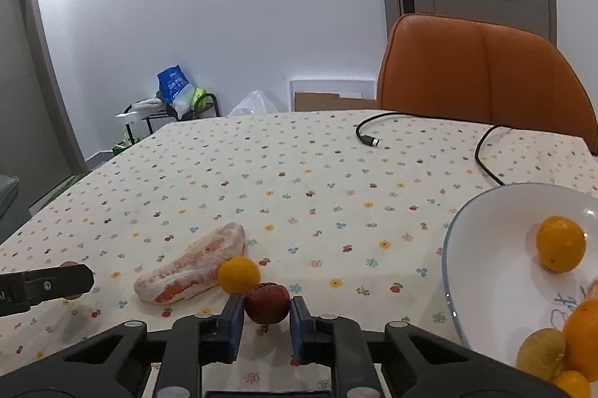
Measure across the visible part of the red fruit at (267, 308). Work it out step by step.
True span ≈ 1.8 cm
Edge pixels: (267, 283), (267, 324)
Span in pixels = 324 − 283 = 41 px
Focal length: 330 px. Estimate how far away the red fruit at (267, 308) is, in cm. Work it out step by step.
Distance = focal length × true span ÷ span in pixels = 330 × 1.8 ÷ 41 = 14.5 cm
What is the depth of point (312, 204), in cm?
26.8
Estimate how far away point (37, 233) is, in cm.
30.5
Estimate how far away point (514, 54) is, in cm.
41.2
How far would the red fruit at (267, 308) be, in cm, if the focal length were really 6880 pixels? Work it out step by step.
Distance = focal length × true span ÷ span in pixels = 6880 × 1.8 ÷ 41 = 302.0 cm
